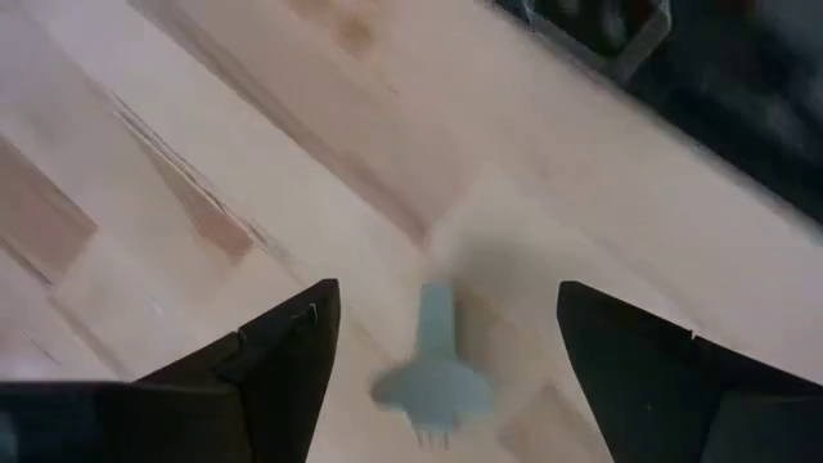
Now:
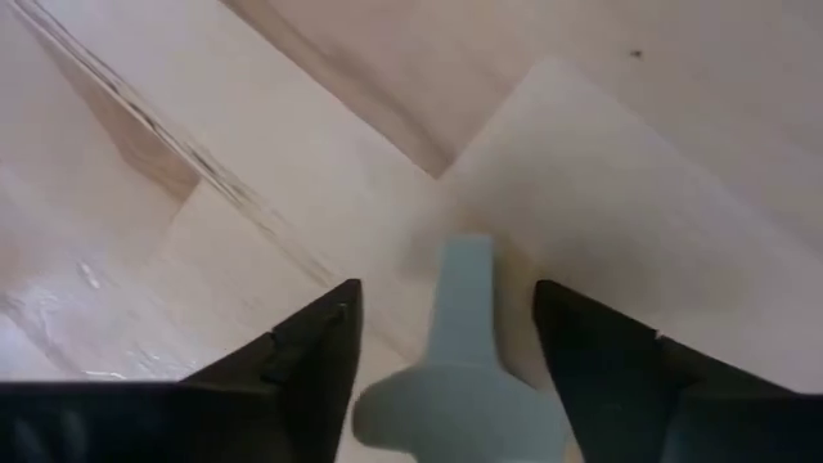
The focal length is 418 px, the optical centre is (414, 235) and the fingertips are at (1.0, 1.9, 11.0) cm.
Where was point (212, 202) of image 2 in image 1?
[263, 261]
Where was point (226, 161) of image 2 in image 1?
[273, 231]
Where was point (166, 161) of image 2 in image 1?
[229, 232]
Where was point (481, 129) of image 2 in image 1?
[446, 213]
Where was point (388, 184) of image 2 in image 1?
[385, 248]
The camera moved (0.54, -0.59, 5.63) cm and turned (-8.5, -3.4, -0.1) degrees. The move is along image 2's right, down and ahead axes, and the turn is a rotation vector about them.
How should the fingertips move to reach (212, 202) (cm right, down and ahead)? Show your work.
In image 1: (263, 261)
Lens distortion: small
With the camera's turn undone = (263, 261) rotated by (8.5, 3.4, 0.1) degrees = (290, 199)
Disparity in x = 290 - 212 = 78 px
Pixels from centre = 290 - 414 = -124 px
Depth = (focal length * move right - pixels from centre * move ahead) / disparity = (418 * 0.54 - (-124) * 5.63) / 78 = (225.72 - (-698.12)) / 78 = 923.84 / 78 = 11.8 cm
Right of the camera = (x - centre x) * depth / focal length = (212 - 414) * 11.8 / 418 = -5.7 cm
Down from the camera = (y - centre y) * depth / focal length = (202 - 235) * 11.8 / 418 = -0.9 cm
Offset = (right, down, depth) - fingertips = (-5.7, -0.9, 11.8) - (1.0, 1.9, 11.0) = (-6.7, -2.8, 0.8) cm
Between the fingers? no
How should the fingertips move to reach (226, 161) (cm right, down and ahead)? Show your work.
In image 1: (273, 231)
Lens distortion: small
With the camera's turn undone = (273, 231) rotated by (8.5, 3.4, 0.1) degrees = (299, 169)
Disparity in x = 299 - 226 = 73 px
Pixels from centre = 299 - 414 = -115 px
Depth = (focal length * move right - pixels from centre * move ahead) / disparity = (418 * 0.54 - (-115) * 5.63) / 73 = (225.72 - (-647.45)) / 73 = 873.17 / 73 = 12.0 cm
Right of the camera = (x - centre x) * depth / focal length = (226 - 414) * 12.0 / 418 = -5.4 cm
Down from the camera = (y - centre y) * depth / focal length = (161 - 235) * 12.0 / 418 = -2.1 cm
Offset = (right, down, depth) - fingertips = (-5.4, -2.1, 12.0) - (1.0, 1.9, 11.0) = (-6.4, -4.0, 1.0) cm
Between the fingers? no
